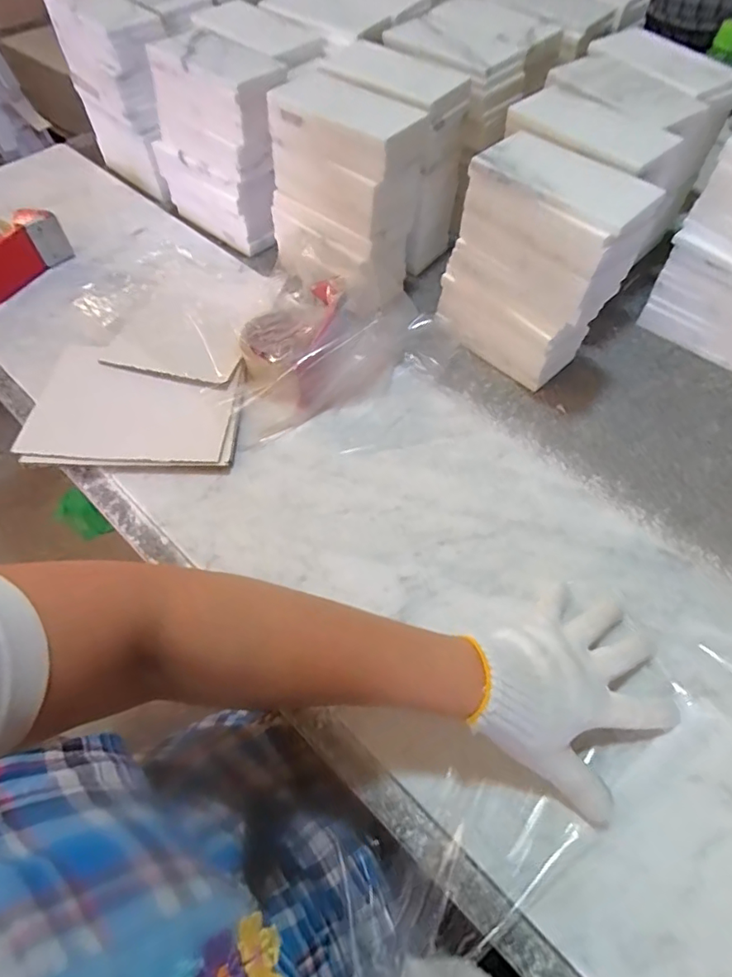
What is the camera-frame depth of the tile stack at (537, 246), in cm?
54.8
